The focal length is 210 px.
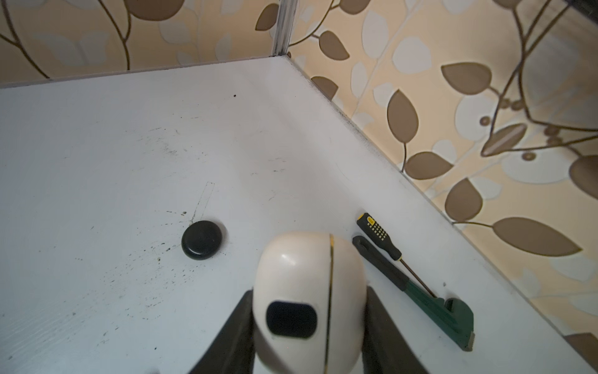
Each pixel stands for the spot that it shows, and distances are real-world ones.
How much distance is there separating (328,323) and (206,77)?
53.4 cm

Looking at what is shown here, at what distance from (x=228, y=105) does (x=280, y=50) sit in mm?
333

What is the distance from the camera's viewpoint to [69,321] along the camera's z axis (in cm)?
21.3

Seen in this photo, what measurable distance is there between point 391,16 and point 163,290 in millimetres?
592

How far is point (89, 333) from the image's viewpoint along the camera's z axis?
0.213 metres

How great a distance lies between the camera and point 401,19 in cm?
42.7

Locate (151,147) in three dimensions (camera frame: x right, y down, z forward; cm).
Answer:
(-25.3, -5.1, 34.1)

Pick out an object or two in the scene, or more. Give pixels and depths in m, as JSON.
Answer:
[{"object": "yellow-black screwdriver", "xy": [378, 233], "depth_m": 0.363}, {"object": "green pipe wrench", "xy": [420, 291], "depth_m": 0.337}, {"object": "cream-white egg-shaped charging case", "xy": [309, 301], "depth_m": 0.075}]

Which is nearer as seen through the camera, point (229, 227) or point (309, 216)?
point (229, 227)

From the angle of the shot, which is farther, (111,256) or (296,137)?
(296,137)

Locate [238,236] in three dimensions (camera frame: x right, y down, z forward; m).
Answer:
(-0.101, 0.076, 0.311)

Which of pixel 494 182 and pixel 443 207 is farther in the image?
pixel 443 207

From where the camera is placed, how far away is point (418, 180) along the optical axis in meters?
0.524

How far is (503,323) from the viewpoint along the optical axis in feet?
1.238

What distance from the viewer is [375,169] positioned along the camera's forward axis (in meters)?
0.490

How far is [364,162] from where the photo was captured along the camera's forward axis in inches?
19.37

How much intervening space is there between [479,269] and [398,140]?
12.01 inches

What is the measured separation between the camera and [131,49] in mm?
443
